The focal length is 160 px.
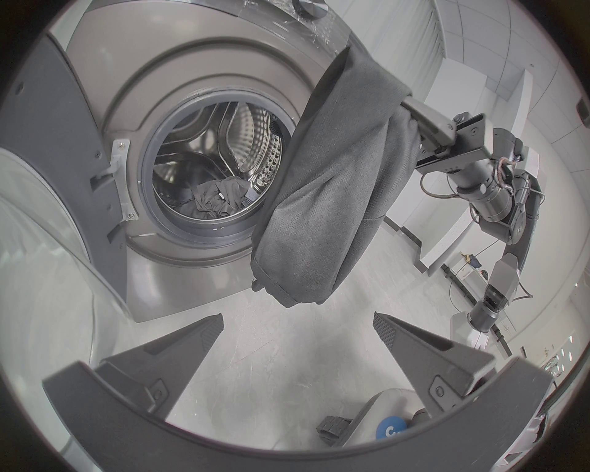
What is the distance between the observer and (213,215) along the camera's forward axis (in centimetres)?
44.8

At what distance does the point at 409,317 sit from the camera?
34.44 inches

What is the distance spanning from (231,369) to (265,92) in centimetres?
69.3

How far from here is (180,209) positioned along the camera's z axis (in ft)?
1.299

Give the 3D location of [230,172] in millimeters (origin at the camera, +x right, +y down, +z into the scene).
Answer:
(-241, -239, 554)

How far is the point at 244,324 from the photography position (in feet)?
1.711

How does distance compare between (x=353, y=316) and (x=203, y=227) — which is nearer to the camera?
(x=203, y=227)

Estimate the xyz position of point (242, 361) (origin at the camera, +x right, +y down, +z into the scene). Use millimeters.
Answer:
(-168, 412, 420)

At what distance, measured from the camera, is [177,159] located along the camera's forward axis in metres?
0.408

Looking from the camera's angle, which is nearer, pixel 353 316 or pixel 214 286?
pixel 214 286

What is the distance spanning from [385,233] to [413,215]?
0.713 metres

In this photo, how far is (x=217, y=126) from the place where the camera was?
0.404 metres

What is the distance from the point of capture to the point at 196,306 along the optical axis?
0.474m

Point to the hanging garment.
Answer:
(332, 184)

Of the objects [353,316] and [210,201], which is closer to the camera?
[210,201]

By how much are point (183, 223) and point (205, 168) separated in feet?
0.900

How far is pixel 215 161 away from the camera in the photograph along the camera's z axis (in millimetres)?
487

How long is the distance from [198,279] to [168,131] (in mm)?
367
